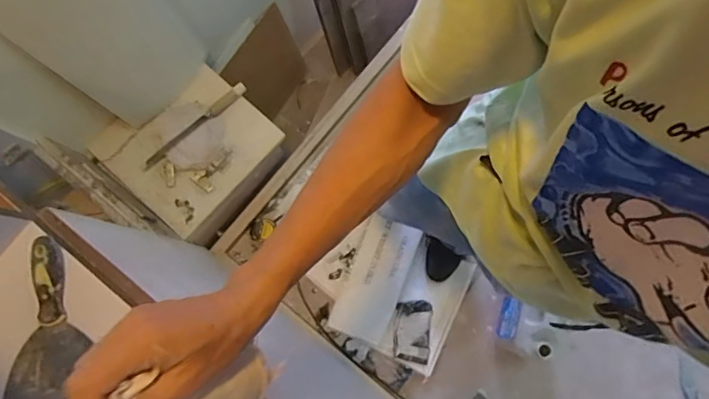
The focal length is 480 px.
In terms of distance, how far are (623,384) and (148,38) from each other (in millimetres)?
1476

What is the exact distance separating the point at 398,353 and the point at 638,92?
1155mm

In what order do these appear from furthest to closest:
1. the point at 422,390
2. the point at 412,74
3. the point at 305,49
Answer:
the point at 305,49 > the point at 422,390 > the point at 412,74

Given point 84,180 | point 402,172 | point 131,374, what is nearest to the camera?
point 131,374

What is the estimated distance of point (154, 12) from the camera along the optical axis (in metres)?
1.077

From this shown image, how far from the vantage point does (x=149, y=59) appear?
3.764ft

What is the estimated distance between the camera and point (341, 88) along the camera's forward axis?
1.829 meters

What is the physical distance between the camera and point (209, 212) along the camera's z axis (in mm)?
1181

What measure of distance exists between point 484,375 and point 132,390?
1144 millimetres

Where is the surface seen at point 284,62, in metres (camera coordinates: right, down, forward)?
(-0.242, -0.475, 1.675)

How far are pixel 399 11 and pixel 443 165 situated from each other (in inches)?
51.04

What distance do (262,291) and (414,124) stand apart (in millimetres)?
184

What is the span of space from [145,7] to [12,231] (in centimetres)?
62.5

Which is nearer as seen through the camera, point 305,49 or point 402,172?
point 402,172

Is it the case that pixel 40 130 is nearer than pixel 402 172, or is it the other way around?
pixel 402 172

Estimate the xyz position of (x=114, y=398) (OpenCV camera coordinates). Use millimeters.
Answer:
(-151, 125, 303)

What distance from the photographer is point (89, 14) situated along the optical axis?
0.949 metres

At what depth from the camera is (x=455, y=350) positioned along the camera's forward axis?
1277 millimetres

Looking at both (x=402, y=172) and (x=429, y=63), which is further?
(x=402, y=172)

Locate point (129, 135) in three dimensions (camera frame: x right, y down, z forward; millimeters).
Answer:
(-579, -163, 1237)

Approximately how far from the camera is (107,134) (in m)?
1.204

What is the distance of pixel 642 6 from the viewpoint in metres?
0.183

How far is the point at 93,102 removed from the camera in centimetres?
111.0
